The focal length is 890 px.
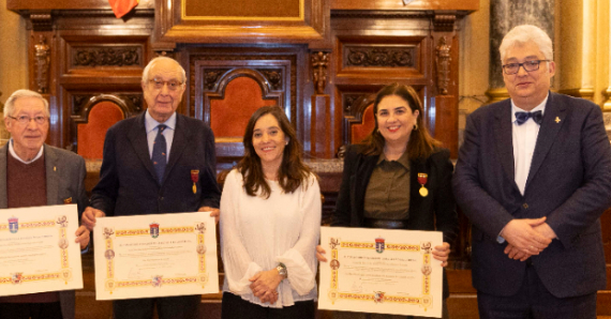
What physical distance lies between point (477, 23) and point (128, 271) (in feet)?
18.2

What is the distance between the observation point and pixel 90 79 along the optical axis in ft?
24.3

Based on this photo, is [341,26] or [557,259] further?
[341,26]

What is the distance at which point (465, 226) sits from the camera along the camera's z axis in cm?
581

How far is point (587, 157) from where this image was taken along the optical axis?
3.13 m

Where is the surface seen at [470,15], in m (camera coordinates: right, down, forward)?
(1.46, -1.27, 8.07)

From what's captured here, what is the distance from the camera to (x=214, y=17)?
7309mm

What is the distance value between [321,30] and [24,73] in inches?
107

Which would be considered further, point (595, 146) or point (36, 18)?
point (36, 18)

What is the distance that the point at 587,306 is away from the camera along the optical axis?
3.14 meters

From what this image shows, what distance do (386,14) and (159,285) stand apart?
15.6 ft

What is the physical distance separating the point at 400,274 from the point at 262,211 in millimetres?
529

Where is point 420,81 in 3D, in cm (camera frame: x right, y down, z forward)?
(96, -65, 759)

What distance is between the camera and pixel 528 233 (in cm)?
298

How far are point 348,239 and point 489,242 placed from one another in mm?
504

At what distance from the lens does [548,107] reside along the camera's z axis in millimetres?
3170

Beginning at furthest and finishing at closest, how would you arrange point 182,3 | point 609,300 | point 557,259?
point 182,3
point 609,300
point 557,259

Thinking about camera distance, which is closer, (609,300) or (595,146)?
(595,146)

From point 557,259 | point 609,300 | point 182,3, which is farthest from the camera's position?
point 182,3

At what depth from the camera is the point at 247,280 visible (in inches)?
123

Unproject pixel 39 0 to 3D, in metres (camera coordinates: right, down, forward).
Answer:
(-2.18, -1.30, 7.30)

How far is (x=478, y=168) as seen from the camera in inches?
127

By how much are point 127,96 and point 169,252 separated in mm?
4449
